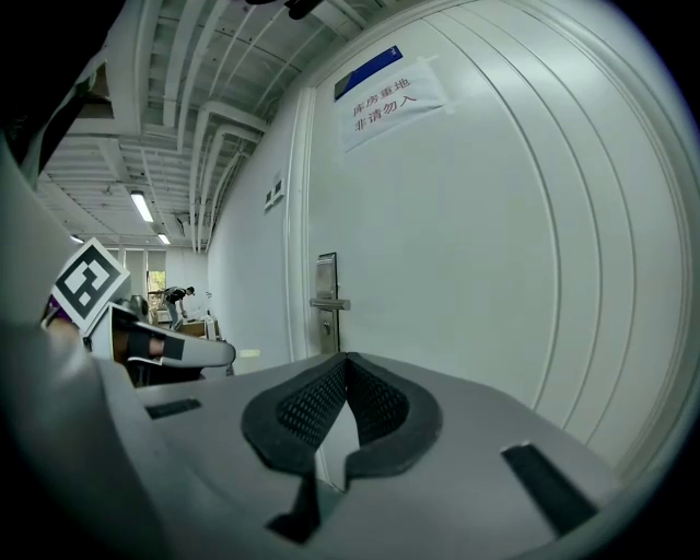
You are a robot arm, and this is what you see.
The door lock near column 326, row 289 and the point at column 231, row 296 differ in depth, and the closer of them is the door lock near column 326, row 289.
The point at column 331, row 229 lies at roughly 0.443 meters from the camera.
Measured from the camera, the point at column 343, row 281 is 0.413 meters away.
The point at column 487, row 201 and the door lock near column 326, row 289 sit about 0.399 meters from each other.
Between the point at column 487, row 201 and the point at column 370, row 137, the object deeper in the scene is the point at column 370, row 137.
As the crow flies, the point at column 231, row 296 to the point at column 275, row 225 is 1.222 meters.
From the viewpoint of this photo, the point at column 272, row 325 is 0.721 meters away.
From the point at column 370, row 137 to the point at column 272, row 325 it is 0.811 meters.
